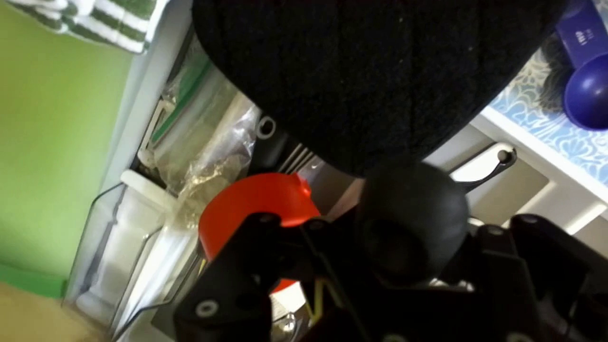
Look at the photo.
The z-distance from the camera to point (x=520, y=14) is 16.4cm.
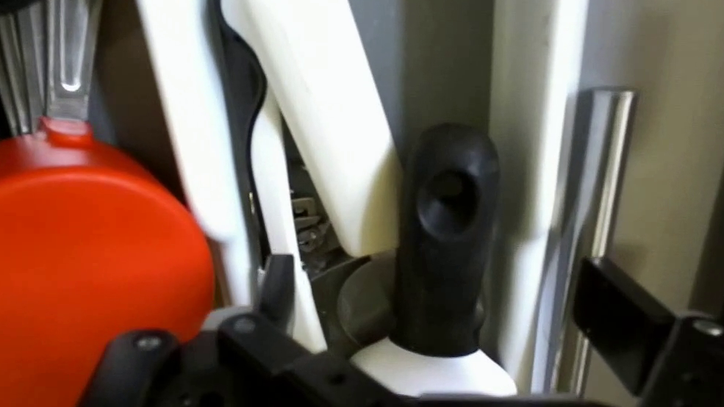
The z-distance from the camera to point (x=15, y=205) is 13.8cm.
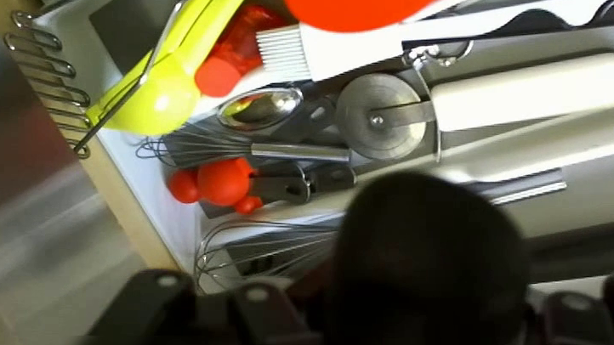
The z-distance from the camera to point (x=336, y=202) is 45.0cm.
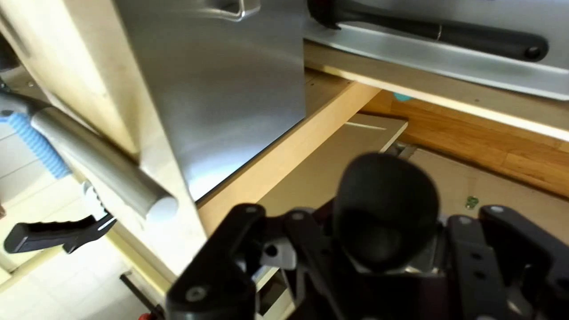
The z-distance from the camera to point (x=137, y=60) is 19.4cm.
